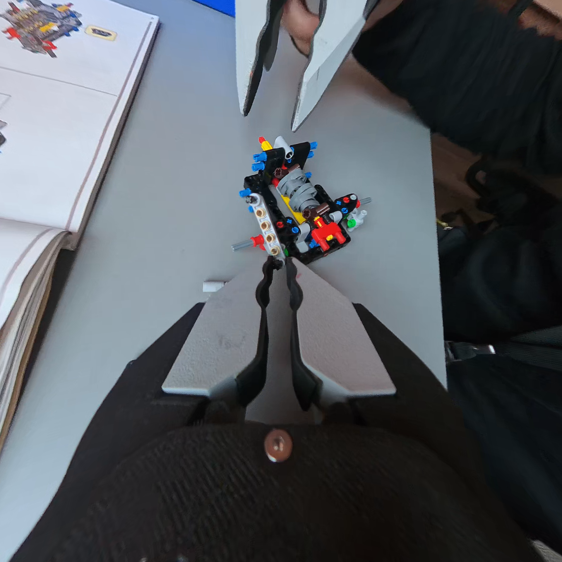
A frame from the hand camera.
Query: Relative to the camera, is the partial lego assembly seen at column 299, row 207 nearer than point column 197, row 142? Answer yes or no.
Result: yes
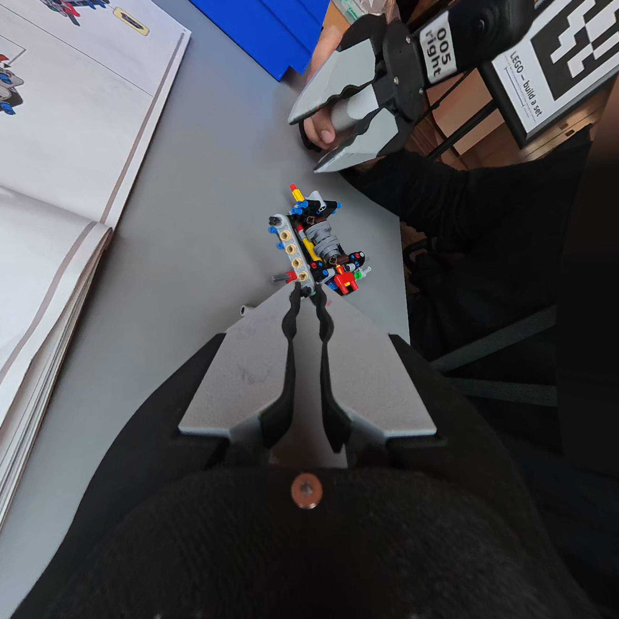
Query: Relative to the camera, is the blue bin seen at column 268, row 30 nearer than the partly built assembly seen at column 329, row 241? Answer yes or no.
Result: no
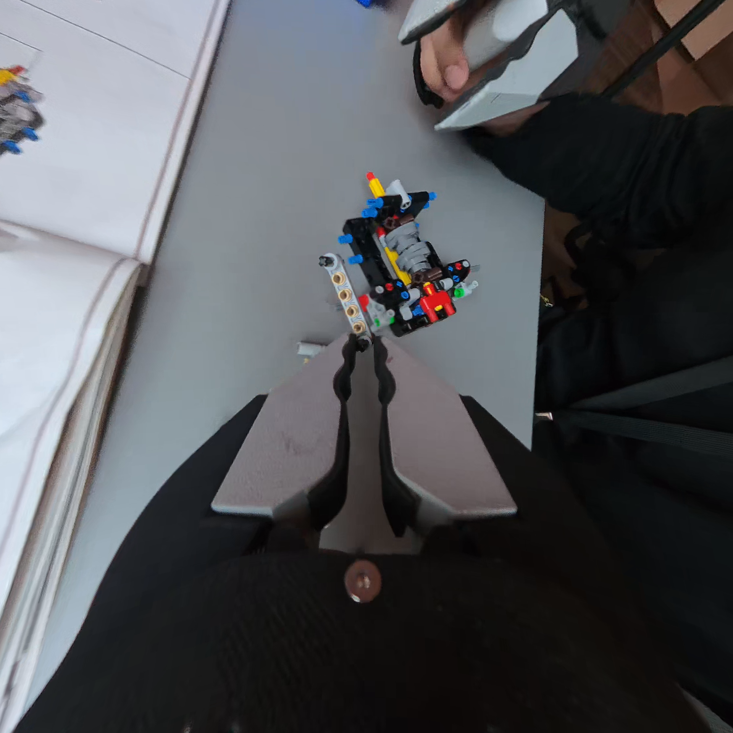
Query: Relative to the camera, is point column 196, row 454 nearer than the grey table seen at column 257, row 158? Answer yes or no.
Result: yes
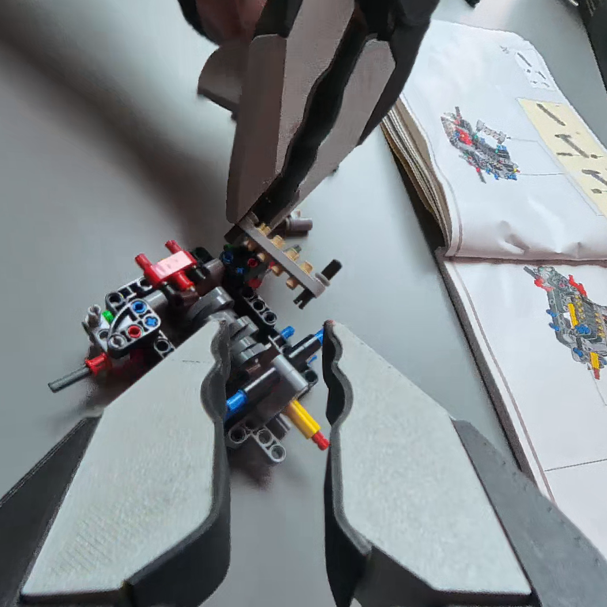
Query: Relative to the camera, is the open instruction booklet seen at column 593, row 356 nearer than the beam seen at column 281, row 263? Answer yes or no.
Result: no
